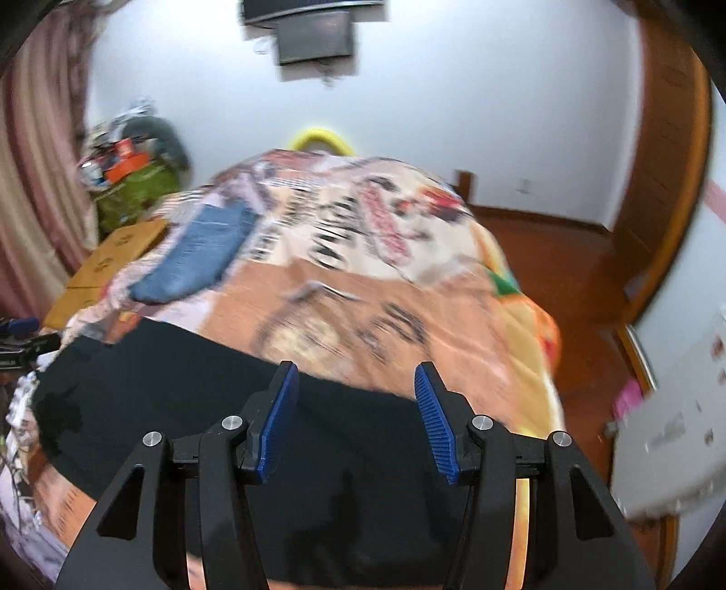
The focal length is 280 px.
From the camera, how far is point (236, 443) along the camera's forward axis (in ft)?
0.22

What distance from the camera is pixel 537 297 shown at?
1.11 m

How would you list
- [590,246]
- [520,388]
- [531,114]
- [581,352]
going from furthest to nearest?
1. [590,246]
2. [531,114]
3. [581,352]
4. [520,388]

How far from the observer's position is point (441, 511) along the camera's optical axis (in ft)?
0.57

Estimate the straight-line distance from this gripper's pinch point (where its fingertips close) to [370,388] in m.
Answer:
0.15

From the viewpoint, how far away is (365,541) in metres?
0.16

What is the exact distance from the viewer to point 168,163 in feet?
4.44

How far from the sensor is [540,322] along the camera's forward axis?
1.122 feet

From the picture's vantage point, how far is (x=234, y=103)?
1211 millimetres

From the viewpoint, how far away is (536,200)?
1.50 m

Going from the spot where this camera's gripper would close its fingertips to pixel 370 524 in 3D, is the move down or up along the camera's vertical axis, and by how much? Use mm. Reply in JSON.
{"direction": "down", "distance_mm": 138}

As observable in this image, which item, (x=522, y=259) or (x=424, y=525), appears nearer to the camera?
(x=424, y=525)

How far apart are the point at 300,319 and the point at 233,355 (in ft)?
0.35

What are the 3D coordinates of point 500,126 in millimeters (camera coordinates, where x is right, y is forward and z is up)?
(830, 1216, 995)

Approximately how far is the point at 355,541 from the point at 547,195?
2.04 meters

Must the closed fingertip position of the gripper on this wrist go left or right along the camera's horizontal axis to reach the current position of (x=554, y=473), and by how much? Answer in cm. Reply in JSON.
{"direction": "right", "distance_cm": 5.0}

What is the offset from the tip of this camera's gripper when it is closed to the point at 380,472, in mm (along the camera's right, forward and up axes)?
(20, 72, -106)

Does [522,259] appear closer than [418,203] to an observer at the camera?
No

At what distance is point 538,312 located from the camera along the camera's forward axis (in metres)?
0.35

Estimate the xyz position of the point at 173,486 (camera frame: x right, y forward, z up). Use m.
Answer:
(-0.050, 0.053, -0.052)

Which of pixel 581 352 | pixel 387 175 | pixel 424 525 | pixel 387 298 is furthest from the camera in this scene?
pixel 581 352

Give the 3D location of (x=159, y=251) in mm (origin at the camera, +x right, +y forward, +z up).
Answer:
(-521, 607, 133)

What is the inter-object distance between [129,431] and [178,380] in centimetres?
8.6

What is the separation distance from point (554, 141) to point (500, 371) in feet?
5.72

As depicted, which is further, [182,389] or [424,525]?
[182,389]

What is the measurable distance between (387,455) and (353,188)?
597 mm

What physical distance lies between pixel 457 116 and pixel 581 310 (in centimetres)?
120.1
